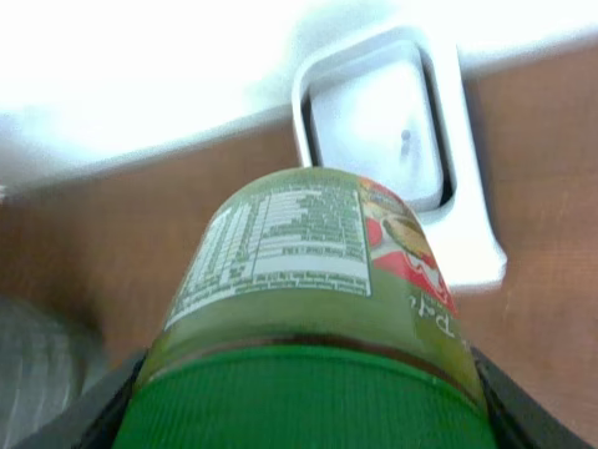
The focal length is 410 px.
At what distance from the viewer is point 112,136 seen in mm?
429

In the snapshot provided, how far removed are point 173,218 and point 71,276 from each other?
22.1 centimetres

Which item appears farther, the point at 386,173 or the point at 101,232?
the point at 101,232

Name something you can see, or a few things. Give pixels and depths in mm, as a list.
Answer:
- white scanner (383, 125): 199 mm
- green-capped jar (302, 275): 74 mm

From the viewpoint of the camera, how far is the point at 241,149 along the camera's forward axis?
1.234 ft

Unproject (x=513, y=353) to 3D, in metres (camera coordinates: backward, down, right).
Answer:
(-0.214, 0.069, 0.114)

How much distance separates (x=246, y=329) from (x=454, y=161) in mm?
147

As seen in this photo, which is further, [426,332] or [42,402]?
[42,402]

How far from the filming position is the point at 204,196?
39.5 centimetres

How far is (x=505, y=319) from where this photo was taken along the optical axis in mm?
220

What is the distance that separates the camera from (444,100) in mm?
181

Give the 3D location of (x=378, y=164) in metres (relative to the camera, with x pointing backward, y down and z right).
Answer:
(-0.203, -0.030, 0.040)

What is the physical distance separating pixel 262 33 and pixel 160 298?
0.277m

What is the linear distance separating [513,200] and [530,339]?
76 mm

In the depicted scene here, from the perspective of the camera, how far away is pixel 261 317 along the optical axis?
0.223ft

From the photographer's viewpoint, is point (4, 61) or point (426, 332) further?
point (4, 61)

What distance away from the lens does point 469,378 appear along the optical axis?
70 mm

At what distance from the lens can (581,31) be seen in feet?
0.736
